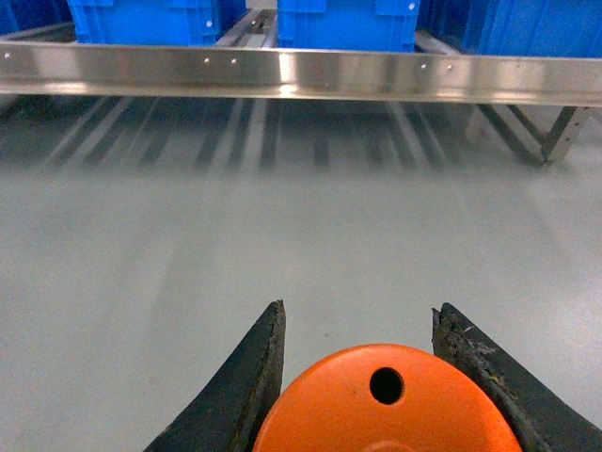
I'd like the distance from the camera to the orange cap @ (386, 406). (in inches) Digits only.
2.6
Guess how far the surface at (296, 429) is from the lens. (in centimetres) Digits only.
6.4
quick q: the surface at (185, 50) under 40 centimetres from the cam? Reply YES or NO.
NO.
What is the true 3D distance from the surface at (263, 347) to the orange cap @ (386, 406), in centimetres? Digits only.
2.8
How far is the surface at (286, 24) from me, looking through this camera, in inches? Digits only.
31.3
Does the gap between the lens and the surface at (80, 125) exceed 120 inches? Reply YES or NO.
NO.
